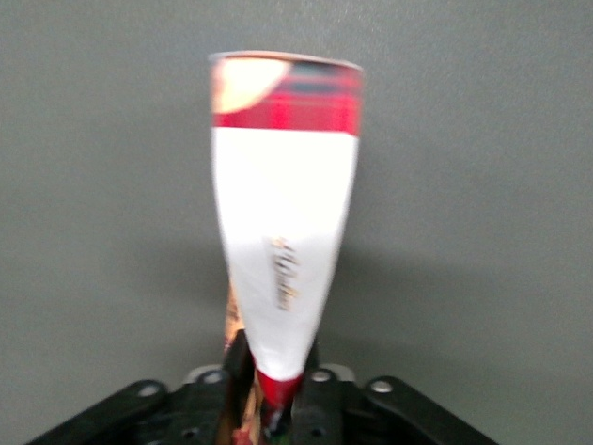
<question>Which is farther away in this picture, the point at <522, 265> or the point at <296, 301>?</question>
<answer>The point at <522, 265>.</answer>
<question>Tell me how far into the scene the box at <283, 232> sits, measured from the camera. Answer in inches.</question>
<answer>3.9 in.</answer>
<question>So how far away from us is the point at <191, 299> in this picture? Answer in inches.</question>
<answer>8.0 in.</answer>
<question>I'm checking: the point at <78, 254> further than 20 in from the camera?</question>
<answer>No.</answer>
